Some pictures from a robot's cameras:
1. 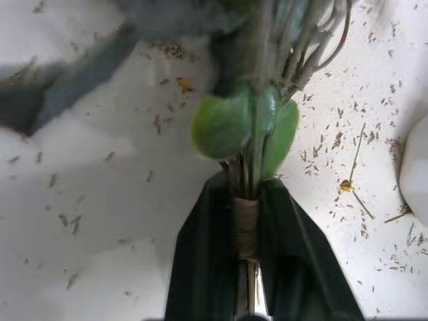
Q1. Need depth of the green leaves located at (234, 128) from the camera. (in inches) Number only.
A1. 3.1

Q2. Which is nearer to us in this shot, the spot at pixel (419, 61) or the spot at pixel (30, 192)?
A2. spot at pixel (30, 192)

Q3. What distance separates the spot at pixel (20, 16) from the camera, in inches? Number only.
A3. 2.9

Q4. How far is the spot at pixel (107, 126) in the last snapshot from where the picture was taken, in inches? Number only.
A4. 3.4

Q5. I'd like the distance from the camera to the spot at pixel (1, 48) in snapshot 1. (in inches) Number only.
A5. 2.9

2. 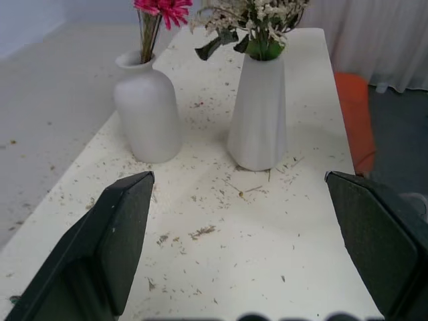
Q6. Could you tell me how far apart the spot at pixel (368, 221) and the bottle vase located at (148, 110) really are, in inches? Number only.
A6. 10.8

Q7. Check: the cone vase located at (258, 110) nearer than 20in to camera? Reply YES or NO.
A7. YES

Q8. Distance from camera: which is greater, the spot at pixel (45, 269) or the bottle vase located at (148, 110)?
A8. bottle vase located at (148, 110)

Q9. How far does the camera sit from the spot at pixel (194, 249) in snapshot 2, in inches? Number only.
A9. 10.8

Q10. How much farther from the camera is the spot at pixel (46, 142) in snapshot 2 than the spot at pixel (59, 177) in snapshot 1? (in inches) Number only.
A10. 13.3

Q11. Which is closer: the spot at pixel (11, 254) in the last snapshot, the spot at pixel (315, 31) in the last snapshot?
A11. spot at pixel (11, 254) in the last snapshot

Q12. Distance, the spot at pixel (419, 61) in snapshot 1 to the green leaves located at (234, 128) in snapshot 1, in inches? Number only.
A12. 5.8

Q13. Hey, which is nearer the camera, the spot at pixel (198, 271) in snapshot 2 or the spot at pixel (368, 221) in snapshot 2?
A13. spot at pixel (368, 221) in snapshot 2

